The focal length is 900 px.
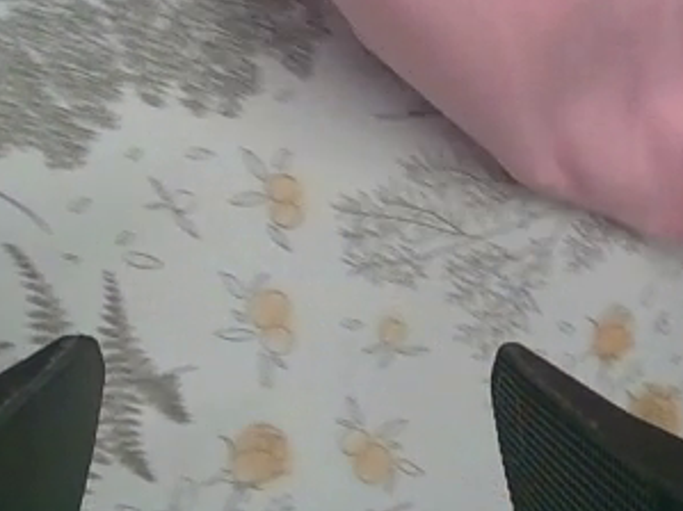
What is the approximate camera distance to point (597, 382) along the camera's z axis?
324 millimetres

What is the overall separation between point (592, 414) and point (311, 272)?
0.171m

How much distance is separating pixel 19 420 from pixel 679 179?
259 mm

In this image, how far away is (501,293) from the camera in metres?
0.306

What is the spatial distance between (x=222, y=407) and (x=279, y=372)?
2.0 centimetres

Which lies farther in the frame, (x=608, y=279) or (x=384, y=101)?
(x=608, y=279)

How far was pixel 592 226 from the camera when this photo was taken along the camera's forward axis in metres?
0.323

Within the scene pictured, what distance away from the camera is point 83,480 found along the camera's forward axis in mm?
138

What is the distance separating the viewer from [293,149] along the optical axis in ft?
0.897

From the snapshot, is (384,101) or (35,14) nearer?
(35,14)

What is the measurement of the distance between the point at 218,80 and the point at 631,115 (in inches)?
5.34

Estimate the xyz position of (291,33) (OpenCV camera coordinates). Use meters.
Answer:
(-0.016, -0.068, 0.274)

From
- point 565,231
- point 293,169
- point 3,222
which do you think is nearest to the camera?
point 3,222

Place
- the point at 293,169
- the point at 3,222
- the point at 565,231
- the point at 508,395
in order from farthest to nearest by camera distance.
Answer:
the point at 565,231, the point at 293,169, the point at 3,222, the point at 508,395

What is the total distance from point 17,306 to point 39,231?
21 mm

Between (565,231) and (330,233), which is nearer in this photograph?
(330,233)

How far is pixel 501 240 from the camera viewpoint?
12.05 inches

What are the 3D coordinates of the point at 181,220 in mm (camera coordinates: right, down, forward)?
(-47, -10, 258)

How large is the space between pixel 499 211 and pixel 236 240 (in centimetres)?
9.4

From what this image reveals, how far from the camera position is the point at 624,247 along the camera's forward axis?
329 millimetres

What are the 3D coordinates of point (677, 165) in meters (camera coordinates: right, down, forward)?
(0.113, -0.031, 0.308)

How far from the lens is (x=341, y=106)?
0.921ft

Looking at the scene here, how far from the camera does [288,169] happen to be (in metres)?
0.273
